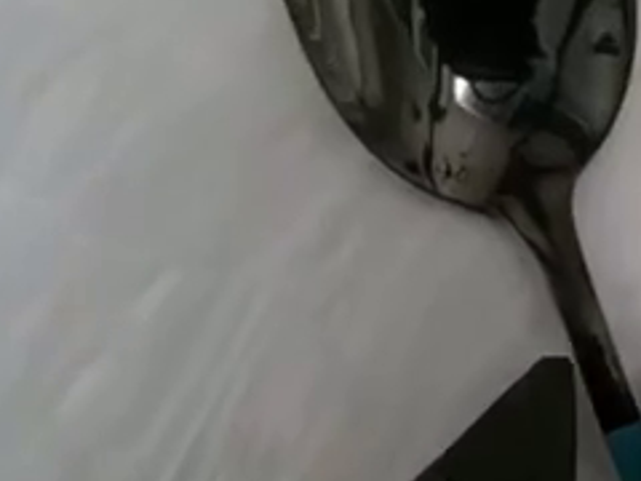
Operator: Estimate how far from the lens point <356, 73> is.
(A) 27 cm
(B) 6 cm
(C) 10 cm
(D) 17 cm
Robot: C
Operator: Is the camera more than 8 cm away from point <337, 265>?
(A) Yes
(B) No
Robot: A
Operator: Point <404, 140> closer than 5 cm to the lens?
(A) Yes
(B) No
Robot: B
